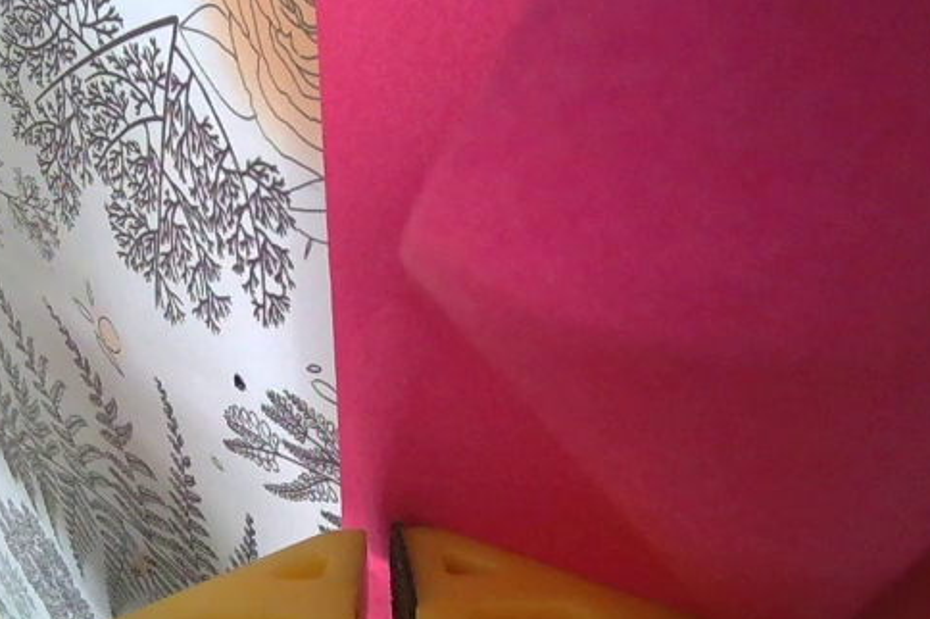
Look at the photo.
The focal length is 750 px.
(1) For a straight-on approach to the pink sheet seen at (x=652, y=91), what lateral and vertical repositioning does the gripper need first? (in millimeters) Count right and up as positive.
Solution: [18, 61]
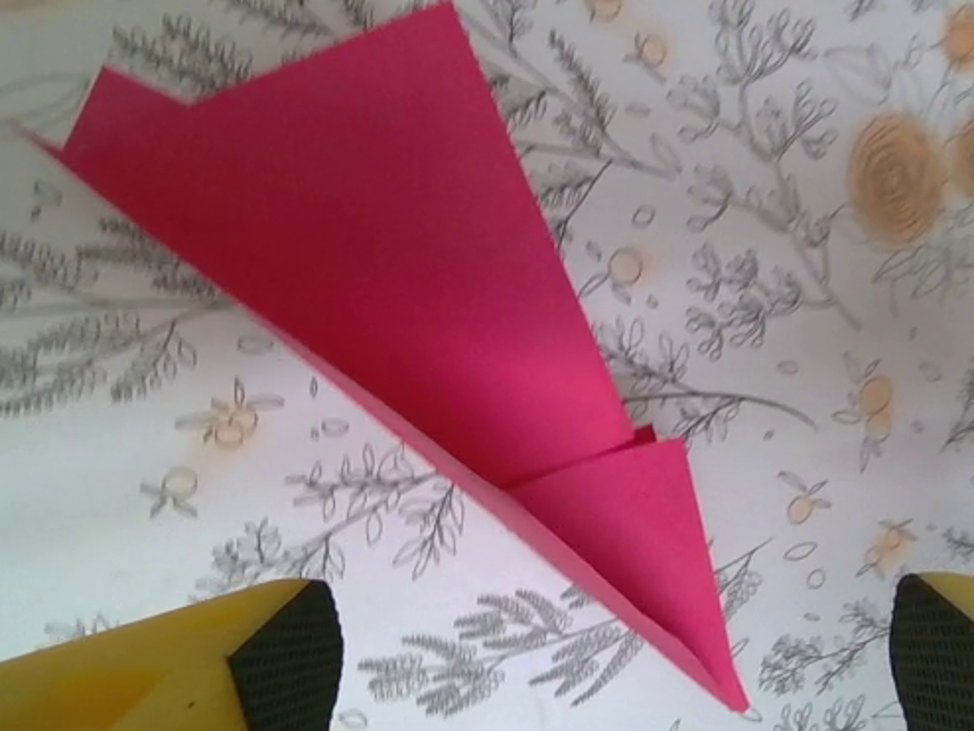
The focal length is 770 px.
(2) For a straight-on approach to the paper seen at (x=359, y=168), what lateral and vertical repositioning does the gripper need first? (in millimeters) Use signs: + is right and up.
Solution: [-52, 33]
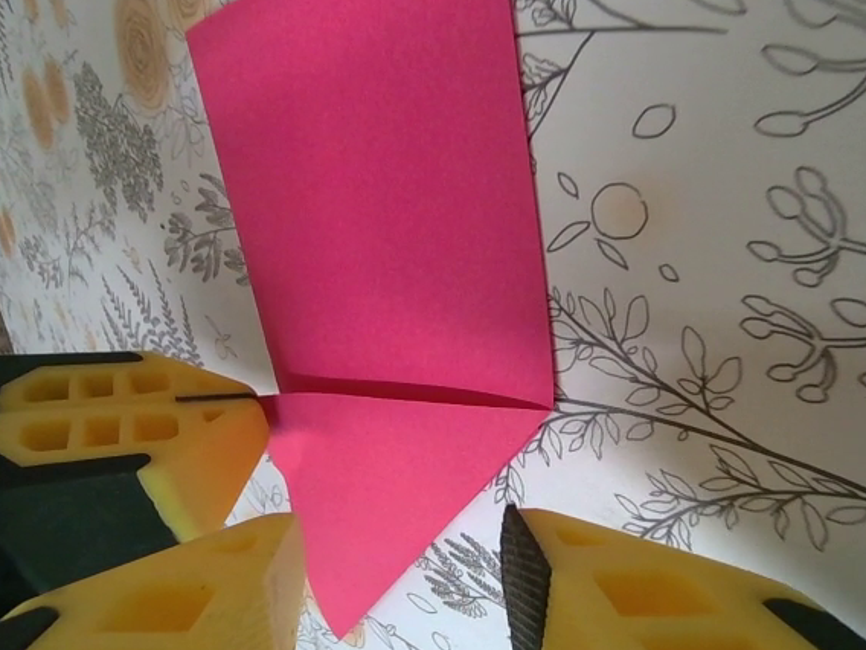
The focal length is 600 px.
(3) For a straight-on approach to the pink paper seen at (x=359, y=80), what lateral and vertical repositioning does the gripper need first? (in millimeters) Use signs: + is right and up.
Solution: [-9, 63]
